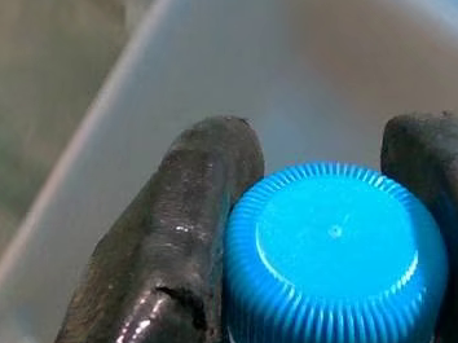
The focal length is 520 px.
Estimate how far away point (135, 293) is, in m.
0.057
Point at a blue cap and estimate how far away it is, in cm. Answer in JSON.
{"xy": [335, 256], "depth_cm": 6.8}
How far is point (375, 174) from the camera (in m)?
0.078
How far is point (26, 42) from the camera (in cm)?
45.8
